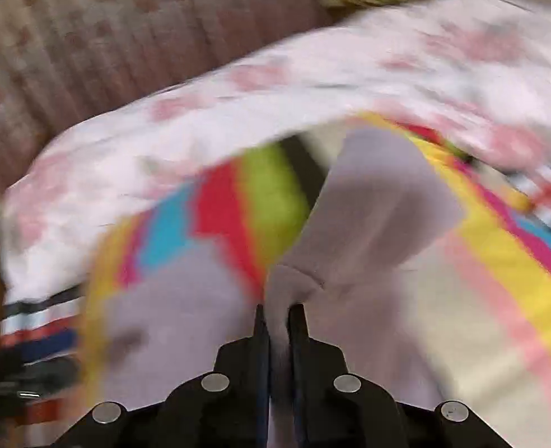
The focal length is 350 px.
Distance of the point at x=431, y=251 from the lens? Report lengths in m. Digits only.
0.278

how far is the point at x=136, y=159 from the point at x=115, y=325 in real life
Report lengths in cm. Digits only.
38.2

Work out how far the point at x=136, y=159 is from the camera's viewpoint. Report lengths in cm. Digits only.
61.7

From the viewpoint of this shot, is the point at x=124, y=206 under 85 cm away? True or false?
true

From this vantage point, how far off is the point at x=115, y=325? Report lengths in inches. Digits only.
12.8

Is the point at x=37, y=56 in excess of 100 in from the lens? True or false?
false

